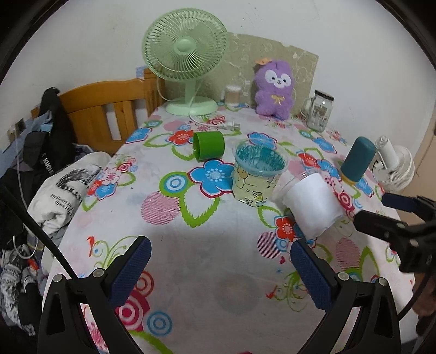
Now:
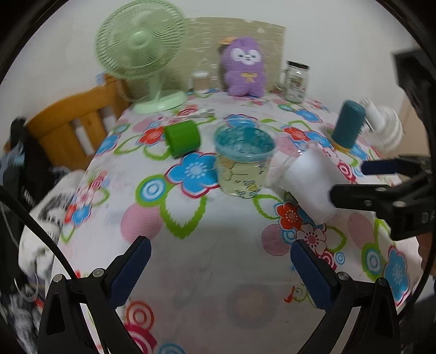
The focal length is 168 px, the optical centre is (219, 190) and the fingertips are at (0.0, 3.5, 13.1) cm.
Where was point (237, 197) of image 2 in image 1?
[245, 204]
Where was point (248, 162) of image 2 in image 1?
[259, 176]
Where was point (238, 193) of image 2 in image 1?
[247, 200]
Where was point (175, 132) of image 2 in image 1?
[203, 139]
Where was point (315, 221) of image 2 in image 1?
[307, 237]
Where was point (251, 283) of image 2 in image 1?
[241, 274]
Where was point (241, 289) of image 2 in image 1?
[232, 278]
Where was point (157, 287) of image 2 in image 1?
[162, 262]
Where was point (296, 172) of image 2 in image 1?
[297, 193]
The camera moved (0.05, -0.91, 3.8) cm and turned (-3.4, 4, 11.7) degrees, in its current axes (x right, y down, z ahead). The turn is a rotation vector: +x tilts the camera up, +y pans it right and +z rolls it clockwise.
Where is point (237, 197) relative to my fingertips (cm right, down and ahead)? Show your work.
Same point in image 1: (245, 204)
Lens distortion: small
Without the rotation = (245, 204) rotated by (3.4, -4, -11.7) degrees = (234, 190)
Shift in y = 190 - 197 = -7 px, too small to triangulate
Depth ≈ 20.7 cm
Right of the camera = (x - centre x) · depth / focal length = (237 - 219) · 20.7 / 168 = 2.2 cm
Down from the camera = (y - centre y) · depth / focal length = (197 - 190) · 20.7 / 168 = 0.9 cm
From the fingertips = (right, down, depth) - fingertips = (2.2, 0.9, 20.7) - (0.0, 3.5, 13.1) = (2.2, -2.6, 7.6) cm
Between the fingers? no
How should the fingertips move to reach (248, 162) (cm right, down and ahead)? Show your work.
Same point in image 1: (259, 176)
Lens distortion: small
Without the rotation = (259, 176) rotated by (3.4, -4, -11.7) degrees = (242, 160)
Shift in x = 242 - 248 = -6 px, too small to triangulate
Depth ≈ 15.7 cm
Right of the camera = (x - centre x) · depth / focal length = (248 - 219) · 15.7 / 168 = 2.7 cm
Down from the camera = (y - centre y) · depth / focal length = (162 - 190) · 15.7 / 168 = -2.6 cm
From the fingertips = (right, down, depth) - fingertips = (2.7, -2.6, 15.7) - (0.0, 3.5, 13.1) = (2.7, -6.1, 2.6) cm
Between the fingers? no
